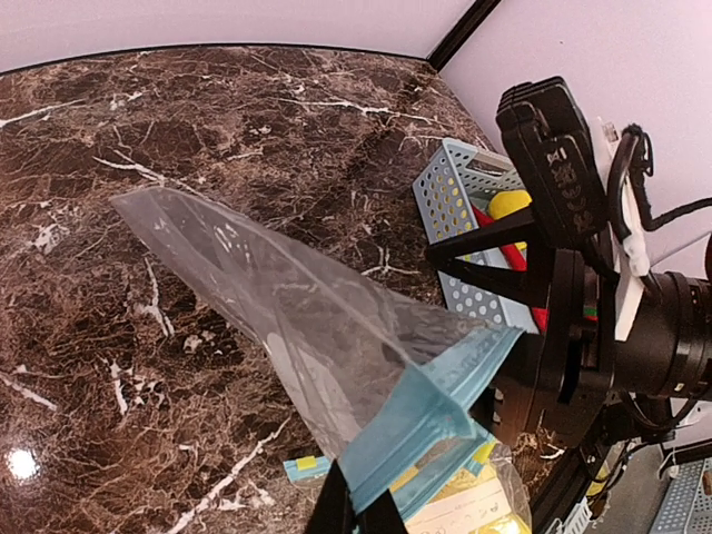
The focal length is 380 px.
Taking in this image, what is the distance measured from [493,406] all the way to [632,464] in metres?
0.61

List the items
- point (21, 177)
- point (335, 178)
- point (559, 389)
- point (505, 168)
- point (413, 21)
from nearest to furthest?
point (559, 389) < point (21, 177) < point (335, 178) < point (505, 168) < point (413, 21)

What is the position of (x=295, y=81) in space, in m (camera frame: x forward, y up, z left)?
(0.478, 0.256, 0.070)

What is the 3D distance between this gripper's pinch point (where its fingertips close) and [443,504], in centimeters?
20.9

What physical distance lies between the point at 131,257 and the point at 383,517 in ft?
0.97

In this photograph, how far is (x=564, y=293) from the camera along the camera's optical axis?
0.447 feet

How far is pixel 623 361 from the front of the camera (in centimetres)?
12.4

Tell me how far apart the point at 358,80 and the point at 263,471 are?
1.772 ft

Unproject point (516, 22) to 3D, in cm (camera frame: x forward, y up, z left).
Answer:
(60.1, 49.1, -34.1)

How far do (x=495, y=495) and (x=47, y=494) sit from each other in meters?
0.35

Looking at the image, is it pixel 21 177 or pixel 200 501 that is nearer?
pixel 200 501

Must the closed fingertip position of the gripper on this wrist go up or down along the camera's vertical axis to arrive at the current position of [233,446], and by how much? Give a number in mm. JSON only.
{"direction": "down", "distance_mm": 82}

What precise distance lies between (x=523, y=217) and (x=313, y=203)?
255 millimetres

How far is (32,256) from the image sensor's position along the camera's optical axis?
0.793 feet

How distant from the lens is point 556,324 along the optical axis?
0.13m

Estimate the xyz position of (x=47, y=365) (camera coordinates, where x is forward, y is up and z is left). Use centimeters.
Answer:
(21.9, -7.3, 22.4)

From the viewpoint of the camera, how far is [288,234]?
1.210ft

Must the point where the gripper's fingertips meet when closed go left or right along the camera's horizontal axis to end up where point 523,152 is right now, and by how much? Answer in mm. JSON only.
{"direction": "right", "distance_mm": 51}

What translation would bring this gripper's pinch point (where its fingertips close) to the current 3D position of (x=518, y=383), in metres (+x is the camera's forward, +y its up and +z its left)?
(0.028, 0.014, -0.058)

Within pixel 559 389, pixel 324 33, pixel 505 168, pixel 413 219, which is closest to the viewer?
pixel 559 389

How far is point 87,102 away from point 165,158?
0.405ft

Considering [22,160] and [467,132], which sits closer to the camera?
[22,160]

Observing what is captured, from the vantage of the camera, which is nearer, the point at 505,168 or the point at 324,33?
the point at 505,168

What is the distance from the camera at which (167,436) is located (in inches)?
9.54

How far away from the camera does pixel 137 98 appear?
35.1cm

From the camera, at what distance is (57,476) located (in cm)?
18.9

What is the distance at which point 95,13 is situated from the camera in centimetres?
31.7
